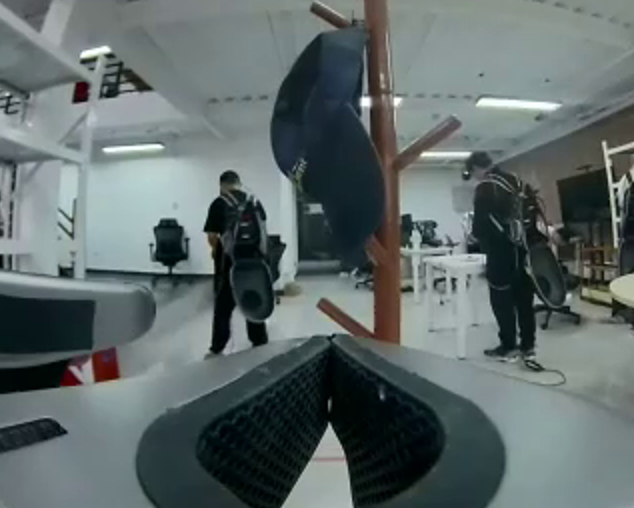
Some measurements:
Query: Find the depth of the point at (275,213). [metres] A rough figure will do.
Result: 4.4
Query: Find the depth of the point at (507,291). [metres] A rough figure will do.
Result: 1.9
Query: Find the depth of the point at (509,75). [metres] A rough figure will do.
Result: 2.6
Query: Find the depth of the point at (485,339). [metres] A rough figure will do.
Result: 2.5
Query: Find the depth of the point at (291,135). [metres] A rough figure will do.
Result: 0.3
